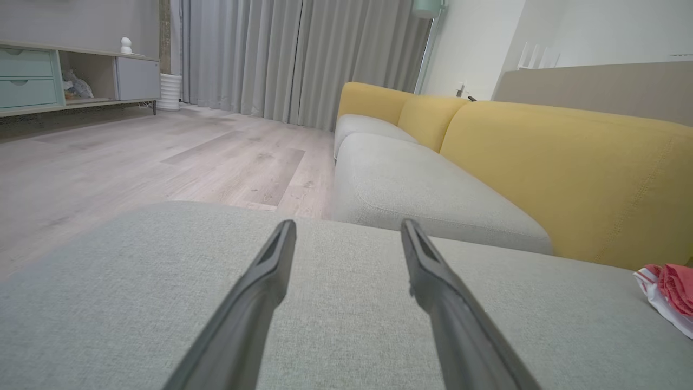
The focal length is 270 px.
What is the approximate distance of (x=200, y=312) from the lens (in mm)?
217

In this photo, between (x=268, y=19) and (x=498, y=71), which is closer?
(x=498, y=71)

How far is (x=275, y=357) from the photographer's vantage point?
0.635ft

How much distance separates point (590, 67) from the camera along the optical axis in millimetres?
1044

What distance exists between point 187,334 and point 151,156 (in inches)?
66.34

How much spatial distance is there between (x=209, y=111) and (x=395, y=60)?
2.390 meters

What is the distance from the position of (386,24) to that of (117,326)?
12.548 feet

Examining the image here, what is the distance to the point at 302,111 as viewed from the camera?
11.523 feet

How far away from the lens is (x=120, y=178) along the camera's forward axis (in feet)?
3.862

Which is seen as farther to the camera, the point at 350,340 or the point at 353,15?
the point at 353,15

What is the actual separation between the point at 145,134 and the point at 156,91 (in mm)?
739

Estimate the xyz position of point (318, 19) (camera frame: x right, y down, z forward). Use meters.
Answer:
(-0.333, -2.244, 3.111)

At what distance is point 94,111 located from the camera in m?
2.123

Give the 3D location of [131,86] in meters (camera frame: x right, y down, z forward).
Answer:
(-1.718, -0.957, 2.039)

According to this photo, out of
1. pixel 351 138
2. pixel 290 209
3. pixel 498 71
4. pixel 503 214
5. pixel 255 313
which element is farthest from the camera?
pixel 498 71

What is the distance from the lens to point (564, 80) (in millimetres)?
1169

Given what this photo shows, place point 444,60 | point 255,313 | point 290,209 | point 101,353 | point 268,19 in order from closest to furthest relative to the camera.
point 255,313 < point 101,353 < point 290,209 < point 444,60 < point 268,19

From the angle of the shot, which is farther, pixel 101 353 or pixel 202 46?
pixel 202 46

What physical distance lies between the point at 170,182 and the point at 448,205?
1.242 metres

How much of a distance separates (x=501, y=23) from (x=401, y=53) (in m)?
1.760

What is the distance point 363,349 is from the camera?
0.211m

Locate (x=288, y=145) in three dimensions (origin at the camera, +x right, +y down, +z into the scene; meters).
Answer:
(-0.527, -0.556, 2.400)

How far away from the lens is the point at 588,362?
0.236m
